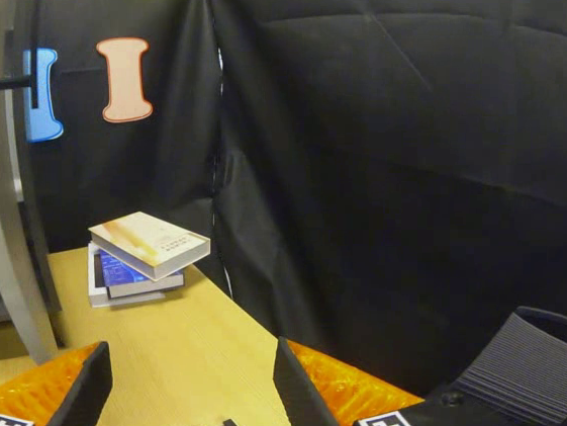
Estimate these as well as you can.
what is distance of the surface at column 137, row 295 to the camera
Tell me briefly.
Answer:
Roughly 0.594 m.
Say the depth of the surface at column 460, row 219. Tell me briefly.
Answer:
It's roughly 0.590 m from the lens.
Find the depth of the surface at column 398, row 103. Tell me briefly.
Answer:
Estimated at 0.612 m.
